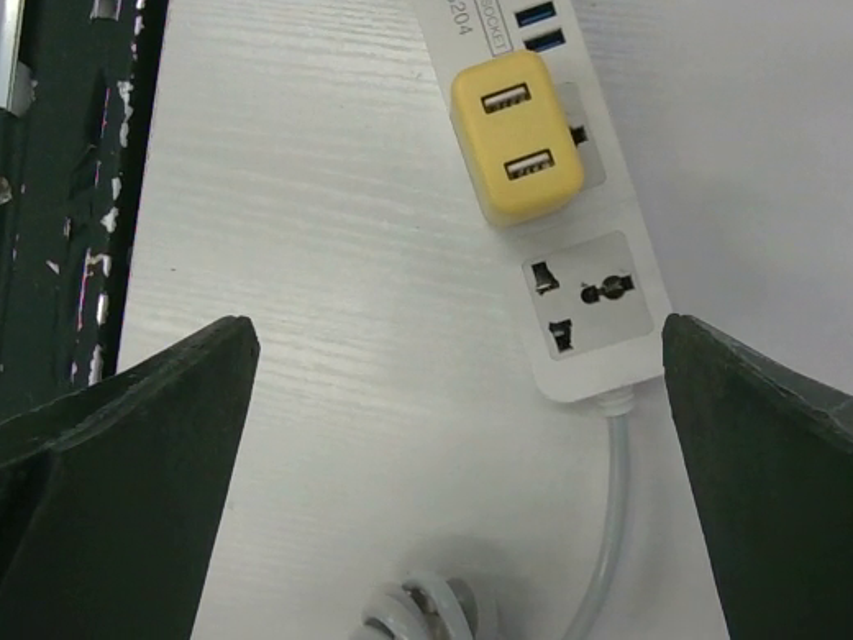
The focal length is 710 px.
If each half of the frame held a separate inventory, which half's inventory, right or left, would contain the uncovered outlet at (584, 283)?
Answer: Right.
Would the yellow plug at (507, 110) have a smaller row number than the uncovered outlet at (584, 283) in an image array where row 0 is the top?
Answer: Yes.
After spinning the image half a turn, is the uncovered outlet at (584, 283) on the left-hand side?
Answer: Yes.
